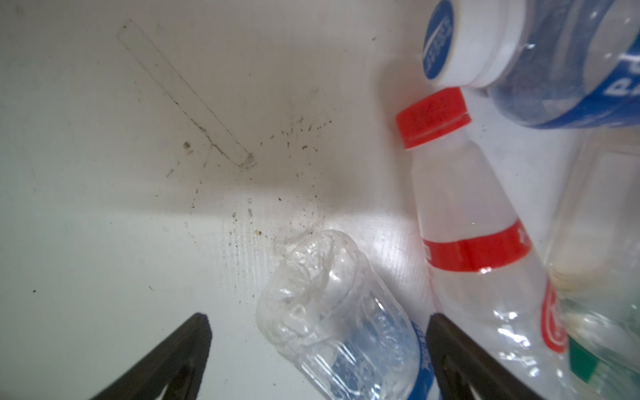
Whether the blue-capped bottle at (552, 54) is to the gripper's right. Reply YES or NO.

YES

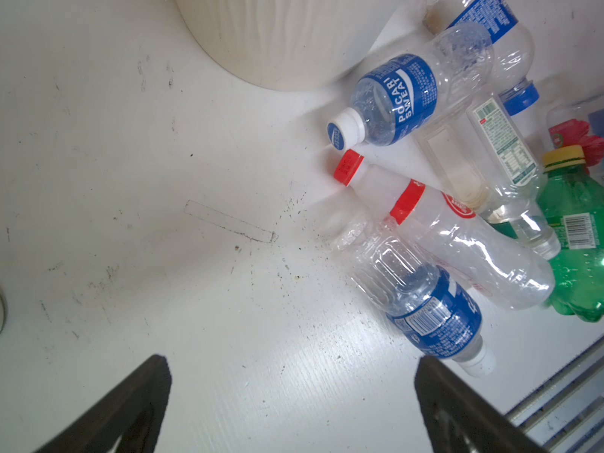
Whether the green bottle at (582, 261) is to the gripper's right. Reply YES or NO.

YES

